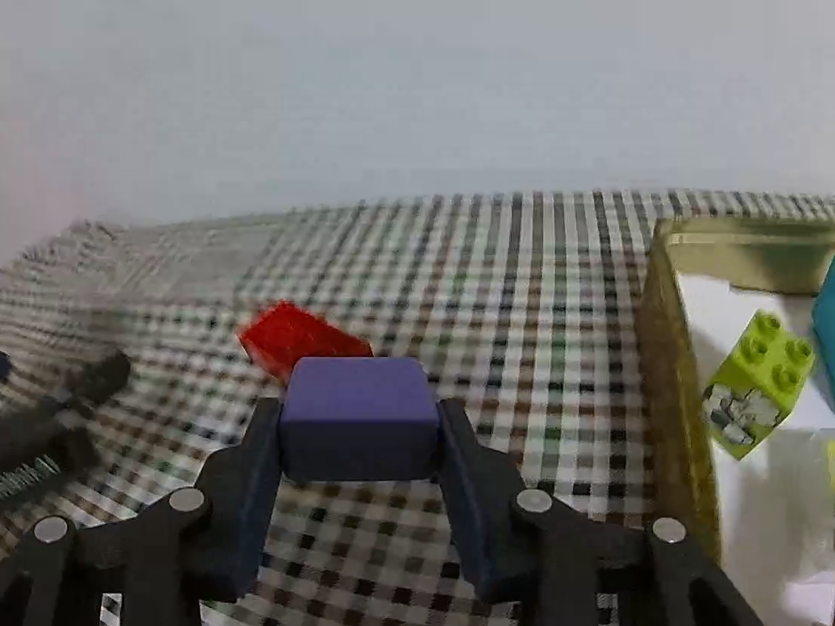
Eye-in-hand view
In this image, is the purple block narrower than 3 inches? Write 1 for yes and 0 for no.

1

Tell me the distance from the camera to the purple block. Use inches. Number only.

4.5

